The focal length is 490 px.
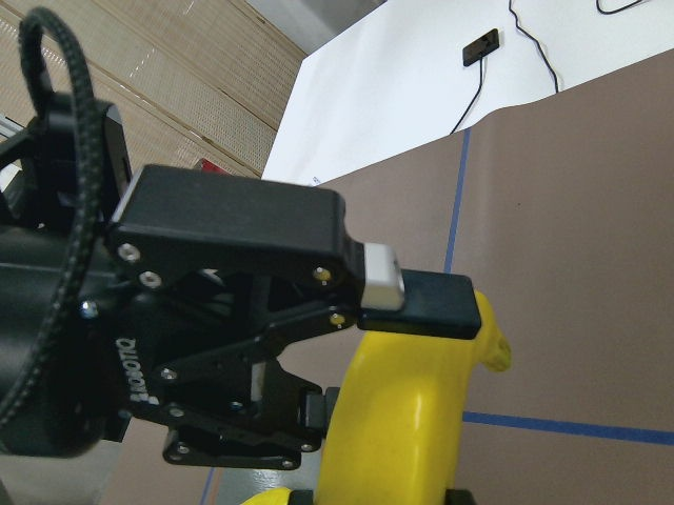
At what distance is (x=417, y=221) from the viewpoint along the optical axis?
68.7cm

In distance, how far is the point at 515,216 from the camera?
1.863 ft

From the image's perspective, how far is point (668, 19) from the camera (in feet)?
2.165

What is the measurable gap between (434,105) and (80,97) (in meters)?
0.904

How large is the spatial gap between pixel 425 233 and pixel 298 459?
478 millimetres

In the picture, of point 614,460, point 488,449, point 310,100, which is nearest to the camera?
point 614,460

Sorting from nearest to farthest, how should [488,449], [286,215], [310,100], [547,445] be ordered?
[286,215] → [547,445] → [488,449] → [310,100]

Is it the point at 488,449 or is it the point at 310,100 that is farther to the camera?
the point at 310,100

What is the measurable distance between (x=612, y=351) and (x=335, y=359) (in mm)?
363

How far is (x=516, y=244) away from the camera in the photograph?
0.550m

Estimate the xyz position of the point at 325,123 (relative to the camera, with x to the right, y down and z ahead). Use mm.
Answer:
(-30, -333, 1270)

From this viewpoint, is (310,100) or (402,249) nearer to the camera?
(402,249)

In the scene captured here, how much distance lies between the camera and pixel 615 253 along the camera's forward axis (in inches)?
18.26

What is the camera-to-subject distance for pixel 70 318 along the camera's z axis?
0.145 m

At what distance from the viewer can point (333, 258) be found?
5.12 inches

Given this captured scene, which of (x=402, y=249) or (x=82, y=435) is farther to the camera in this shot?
(x=402, y=249)

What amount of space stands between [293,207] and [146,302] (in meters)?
0.053

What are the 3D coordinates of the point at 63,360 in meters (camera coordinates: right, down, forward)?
(-0.086, 0.034, 0.152)

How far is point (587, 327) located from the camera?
45.2 cm

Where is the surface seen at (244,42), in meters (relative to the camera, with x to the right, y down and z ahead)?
(-0.411, -0.927, 2.158)

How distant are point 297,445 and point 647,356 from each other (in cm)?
33.8

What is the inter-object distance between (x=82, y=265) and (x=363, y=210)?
2.196ft

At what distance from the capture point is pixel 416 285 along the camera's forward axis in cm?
15.5
